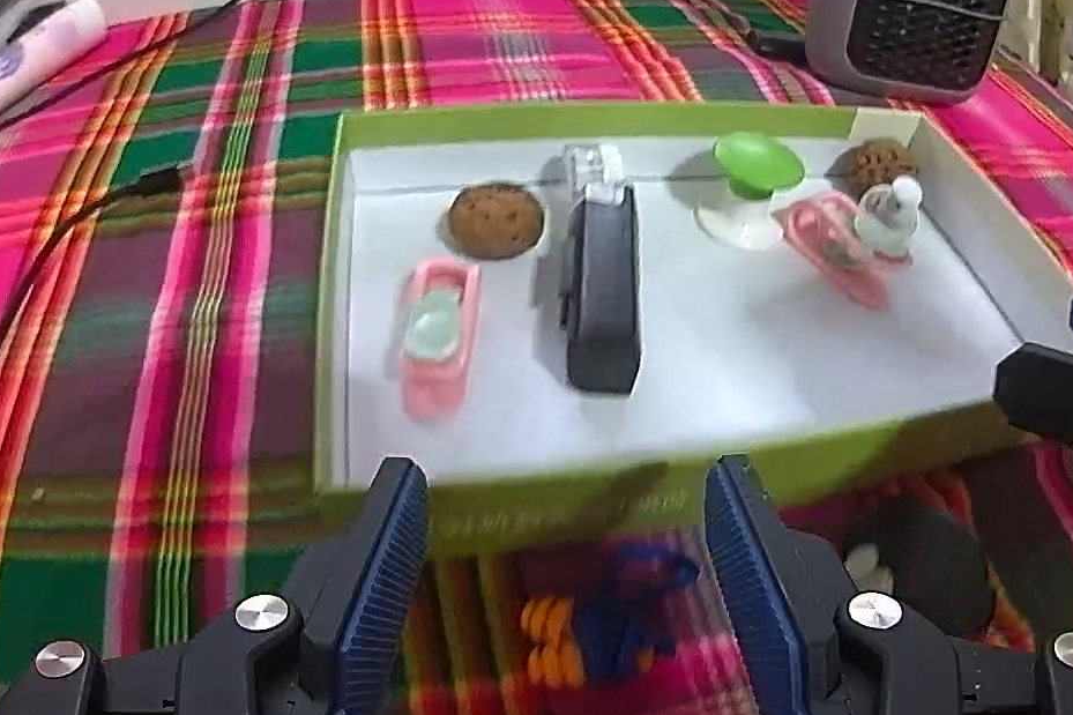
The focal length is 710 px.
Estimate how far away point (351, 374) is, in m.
0.194
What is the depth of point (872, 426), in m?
0.152
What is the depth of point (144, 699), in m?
0.061
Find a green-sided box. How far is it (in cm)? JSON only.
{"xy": [497, 511], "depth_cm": 14.5}
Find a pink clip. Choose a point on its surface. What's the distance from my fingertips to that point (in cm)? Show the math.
Where the fingertips would meet: at (563, 478), depth ≈ 13.1 cm
Pink clip: at (818, 224), depth ≈ 24.4 cm
Ahead = object depth − fingertip depth = 24.4 − 13.1 = 11.3 cm
Right of the fingertips ≈ 9.1 cm
Down from the fingertips ≈ -5.9 cm
Straight-line distance = √(ahead² + right² + down²) = √(11.3² + 9.1² + (-5.9)²) = 15.7 cm
